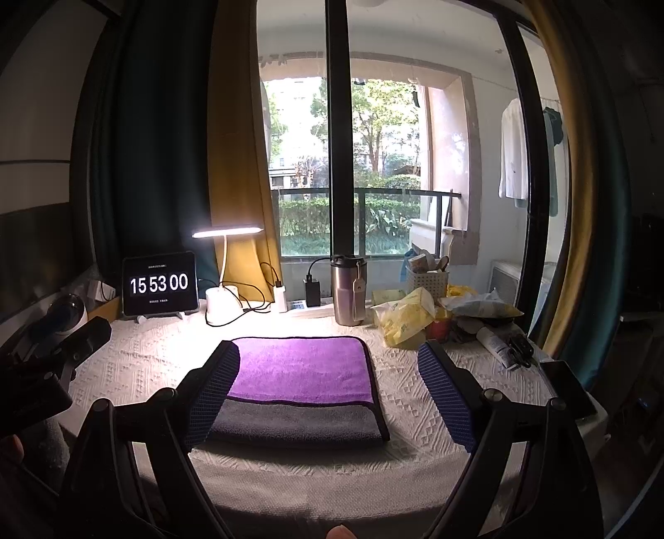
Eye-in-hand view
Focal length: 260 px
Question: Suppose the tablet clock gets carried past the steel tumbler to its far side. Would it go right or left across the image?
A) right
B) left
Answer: A

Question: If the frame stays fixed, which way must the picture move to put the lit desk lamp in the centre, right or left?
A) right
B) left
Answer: A

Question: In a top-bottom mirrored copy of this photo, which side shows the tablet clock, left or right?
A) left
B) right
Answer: A

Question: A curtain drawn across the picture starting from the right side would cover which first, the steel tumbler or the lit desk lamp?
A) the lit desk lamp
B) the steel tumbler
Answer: B

